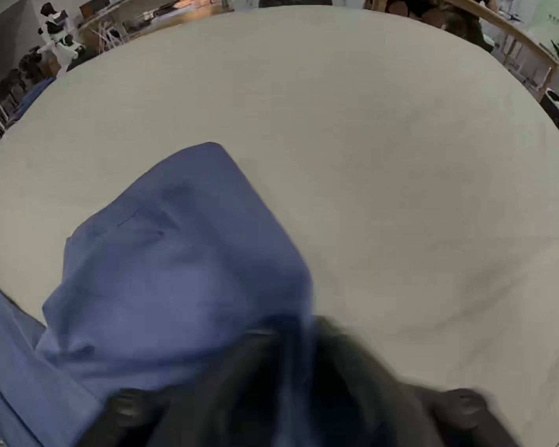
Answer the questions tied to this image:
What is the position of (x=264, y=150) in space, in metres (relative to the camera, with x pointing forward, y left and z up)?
(0.161, 0.011, 0.054)

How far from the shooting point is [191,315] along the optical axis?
98 mm

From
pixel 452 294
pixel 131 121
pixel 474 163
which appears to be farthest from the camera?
pixel 131 121

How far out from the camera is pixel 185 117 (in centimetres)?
18.9

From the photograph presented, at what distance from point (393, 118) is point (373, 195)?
0.311ft

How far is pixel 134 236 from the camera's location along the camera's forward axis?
10.9 centimetres

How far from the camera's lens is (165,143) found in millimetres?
175

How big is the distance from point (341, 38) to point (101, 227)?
40.1 cm

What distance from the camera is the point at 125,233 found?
0.11m

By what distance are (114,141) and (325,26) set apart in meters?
0.40

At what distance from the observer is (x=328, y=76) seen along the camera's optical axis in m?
0.21

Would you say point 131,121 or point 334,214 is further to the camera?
point 131,121

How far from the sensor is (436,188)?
13.9cm

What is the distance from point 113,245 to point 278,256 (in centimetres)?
9.8

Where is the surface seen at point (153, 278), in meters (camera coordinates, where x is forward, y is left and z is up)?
(0.103, 0.066, -0.028)

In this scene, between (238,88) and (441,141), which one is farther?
(238,88)

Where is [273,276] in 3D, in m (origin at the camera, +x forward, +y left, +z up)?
(0.093, 0.003, -0.022)

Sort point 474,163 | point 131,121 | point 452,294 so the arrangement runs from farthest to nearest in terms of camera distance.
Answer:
1. point 131,121
2. point 474,163
3. point 452,294

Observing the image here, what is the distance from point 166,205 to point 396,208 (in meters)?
0.14

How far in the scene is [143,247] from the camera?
10.7cm

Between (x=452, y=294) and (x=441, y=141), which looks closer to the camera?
(x=452, y=294)

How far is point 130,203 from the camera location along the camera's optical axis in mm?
111
